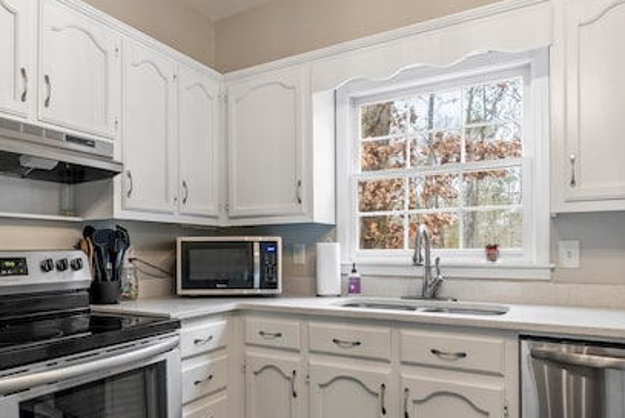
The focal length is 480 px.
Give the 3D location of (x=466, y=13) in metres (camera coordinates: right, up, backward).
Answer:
(0.68, 0.88, -2.34)

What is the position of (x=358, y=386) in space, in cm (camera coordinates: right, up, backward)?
(19, -76, -204)

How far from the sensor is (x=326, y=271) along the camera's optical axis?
2.67m

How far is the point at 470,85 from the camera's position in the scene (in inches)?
105

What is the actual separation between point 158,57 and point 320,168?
40.8 inches

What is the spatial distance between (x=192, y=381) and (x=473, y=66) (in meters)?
2.08

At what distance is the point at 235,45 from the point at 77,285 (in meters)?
1.98

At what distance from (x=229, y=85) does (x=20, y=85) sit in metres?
1.33

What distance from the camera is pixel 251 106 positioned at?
284 centimetres

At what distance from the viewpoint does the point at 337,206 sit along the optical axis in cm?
289

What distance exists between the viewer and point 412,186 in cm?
280

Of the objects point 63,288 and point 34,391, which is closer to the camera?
point 34,391

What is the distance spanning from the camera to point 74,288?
203cm

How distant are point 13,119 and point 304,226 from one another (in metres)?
1.69

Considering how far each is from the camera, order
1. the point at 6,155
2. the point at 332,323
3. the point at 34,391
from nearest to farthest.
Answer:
1. the point at 34,391
2. the point at 6,155
3. the point at 332,323

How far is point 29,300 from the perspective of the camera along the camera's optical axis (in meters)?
1.84

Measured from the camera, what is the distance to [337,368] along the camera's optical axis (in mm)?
2080

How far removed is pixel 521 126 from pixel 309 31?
134 centimetres

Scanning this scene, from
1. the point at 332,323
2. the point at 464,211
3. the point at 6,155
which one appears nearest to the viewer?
the point at 6,155

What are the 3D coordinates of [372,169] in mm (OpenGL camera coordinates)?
(340, 225, -2925)

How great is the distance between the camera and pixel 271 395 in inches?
87.4

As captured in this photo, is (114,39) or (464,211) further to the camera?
(464,211)

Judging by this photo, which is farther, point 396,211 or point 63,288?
point 396,211
